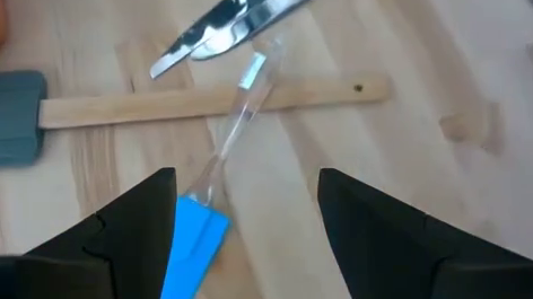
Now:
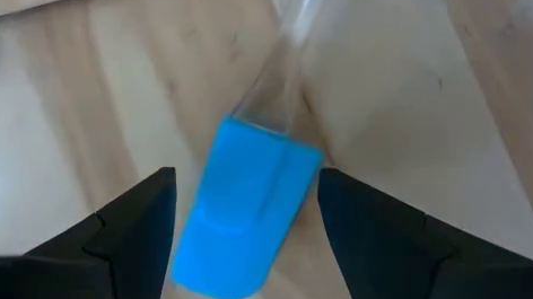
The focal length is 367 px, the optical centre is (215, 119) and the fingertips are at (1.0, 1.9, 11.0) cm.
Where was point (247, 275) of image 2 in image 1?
[182, 293]
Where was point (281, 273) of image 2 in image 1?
[204, 296]
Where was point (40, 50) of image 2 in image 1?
[81, 149]
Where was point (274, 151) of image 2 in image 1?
[205, 213]
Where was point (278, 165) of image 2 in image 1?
[206, 221]
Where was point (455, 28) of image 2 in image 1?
[299, 163]
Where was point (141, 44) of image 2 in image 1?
[140, 153]
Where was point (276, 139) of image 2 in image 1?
[206, 209]
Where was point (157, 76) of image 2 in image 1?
[146, 170]
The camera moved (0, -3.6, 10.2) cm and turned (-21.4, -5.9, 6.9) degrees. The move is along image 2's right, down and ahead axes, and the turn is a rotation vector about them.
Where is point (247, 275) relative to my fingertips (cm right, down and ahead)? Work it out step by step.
Match in image 1: (182, 293)
Lens distortion: small
Corrected for the turn = (182, 293) rotated by (21.4, 5.9, -6.9) degrees = (233, 145)
Parallax in y = 145 - 275 = -130 px
Pixels from centre = 145 - 119 = 26 px
Depth = (focal length * move down - pixels from centre * move ahead) / parallax = (367 * (-3.6) - 26 * 10.2) / (-130) = (-1321.2 - 265.2) / (-130) = -1586.4 / (-130) = 12.2 cm
Right of the camera = (x - centre x) * depth / focal length = (247 - 215) * 12.2 / 367 = 1.1 cm
Down from the camera = (y - centre y) * depth / focal length = (275 - 119) * 12.2 / 367 = 5.2 cm
From the fingertips = (right, down, depth) - fingertips = (1.1, 5.2, 12.2) - (1.0, 1.9, 11.0) = (0.1, 3.3, 1.2) cm
Would the fingertips close on that exact spot? no
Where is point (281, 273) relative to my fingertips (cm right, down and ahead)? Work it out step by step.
Match in image 1: (204, 296)
Lens distortion: small
Corrected for the turn = (204, 296) rotated by (21.4, 5.9, -6.9) degrees = (253, 145)
Parallax in y = 145 - 273 = -128 px
Pixels from centre = 145 - 119 = 26 px
Depth = (focal length * move down - pixels from centre * move ahead) / parallax = (367 * (-3.6) - 26 * 10.2) / (-128) = (-1321.2 - 265.2) / (-128) = -1586.4 / (-128) = 12.4 cm
Right of the camera = (x - centre x) * depth / focal length = (281 - 215) * 12.4 / 367 = 2.2 cm
Down from the camera = (y - centre y) * depth / focal length = (273 - 119) * 12.4 / 367 = 5.2 cm
From the fingertips = (right, down, depth) - fingertips = (2.2, 5.2, 12.4) - (1.0, 1.9, 11.0) = (1.2, 3.3, 1.4) cm
Would the fingertips close on that exact spot? no
